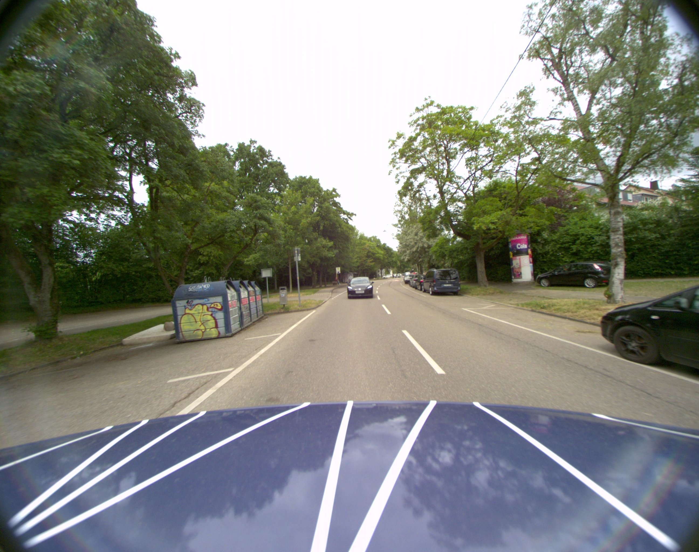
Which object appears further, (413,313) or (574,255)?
(574,255)

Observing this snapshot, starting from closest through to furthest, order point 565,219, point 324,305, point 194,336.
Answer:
1. point 194,336
2. point 324,305
3. point 565,219

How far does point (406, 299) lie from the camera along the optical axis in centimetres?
1708

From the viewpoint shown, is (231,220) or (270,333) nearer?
(270,333)

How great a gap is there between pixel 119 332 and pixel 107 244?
16.3 metres

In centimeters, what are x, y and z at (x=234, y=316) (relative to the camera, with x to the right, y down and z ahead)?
(-363, 117, 767)

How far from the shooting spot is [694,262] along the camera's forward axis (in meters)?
13.9

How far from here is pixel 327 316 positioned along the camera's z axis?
1062cm

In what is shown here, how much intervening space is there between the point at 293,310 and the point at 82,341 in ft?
23.3

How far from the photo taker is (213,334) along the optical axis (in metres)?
6.95

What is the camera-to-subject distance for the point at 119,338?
8144mm

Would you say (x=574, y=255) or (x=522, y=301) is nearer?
(x=522, y=301)

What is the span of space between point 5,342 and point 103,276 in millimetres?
13381

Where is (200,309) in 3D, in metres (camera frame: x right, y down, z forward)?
(-4.24, 0.87, 6.92)

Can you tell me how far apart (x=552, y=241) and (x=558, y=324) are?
15.0 m

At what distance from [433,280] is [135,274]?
84.9 ft

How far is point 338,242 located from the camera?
35927 mm

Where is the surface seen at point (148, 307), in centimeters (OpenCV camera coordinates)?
(-1711, 246, 2072)

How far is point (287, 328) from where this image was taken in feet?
27.3

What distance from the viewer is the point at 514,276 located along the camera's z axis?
18881mm

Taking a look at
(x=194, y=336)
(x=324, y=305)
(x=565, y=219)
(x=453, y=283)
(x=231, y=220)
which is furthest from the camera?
(x=565, y=219)

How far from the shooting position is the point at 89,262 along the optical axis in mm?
19103

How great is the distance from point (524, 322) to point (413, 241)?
2486 cm
